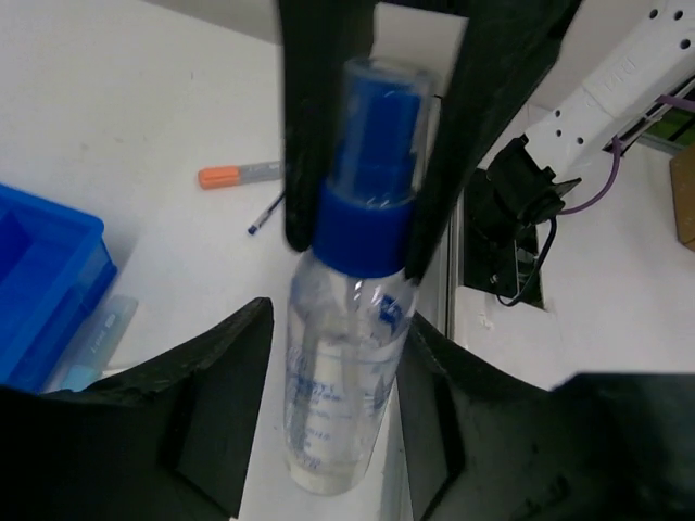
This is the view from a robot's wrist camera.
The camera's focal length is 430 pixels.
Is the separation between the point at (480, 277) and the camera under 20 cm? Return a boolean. False
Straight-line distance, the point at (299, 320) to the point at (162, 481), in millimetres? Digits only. 48
